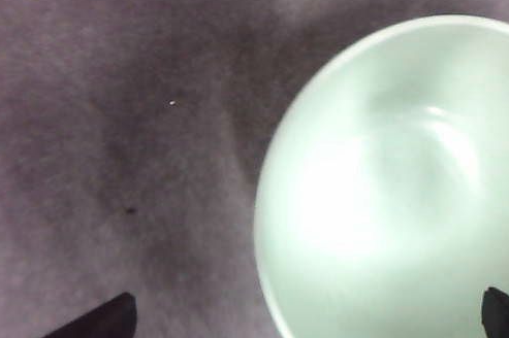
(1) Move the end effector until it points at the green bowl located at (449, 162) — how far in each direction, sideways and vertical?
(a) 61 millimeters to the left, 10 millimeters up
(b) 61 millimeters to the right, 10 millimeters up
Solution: b
